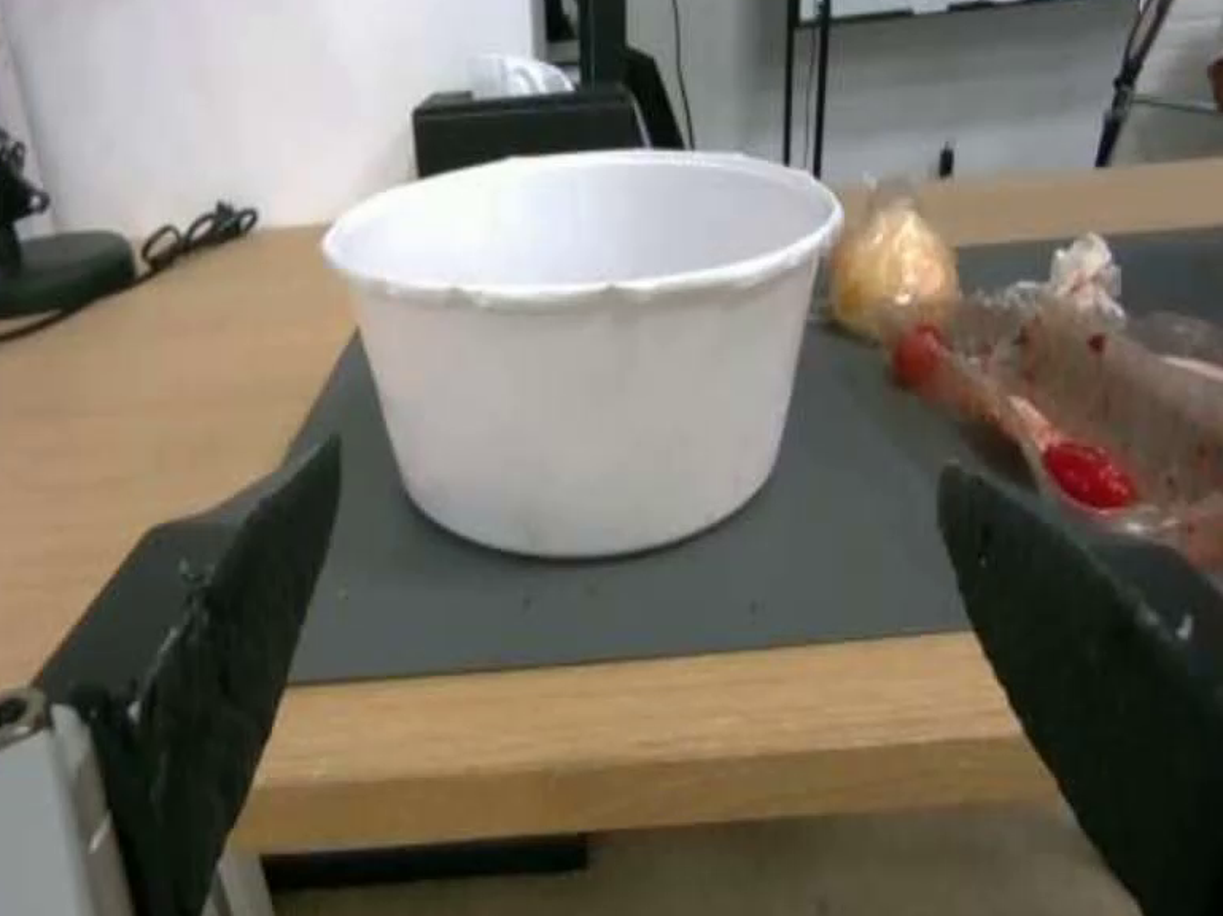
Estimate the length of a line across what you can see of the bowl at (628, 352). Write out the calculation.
Actual span ≈ 18.3 cm
Endpoints: (369, 367), (801, 343)
Apparent span = √((801 − 369)² + (367 − 343)²) = 433 px
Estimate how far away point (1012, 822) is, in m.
1.210
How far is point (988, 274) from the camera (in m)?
0.575
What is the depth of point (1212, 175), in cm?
77.9
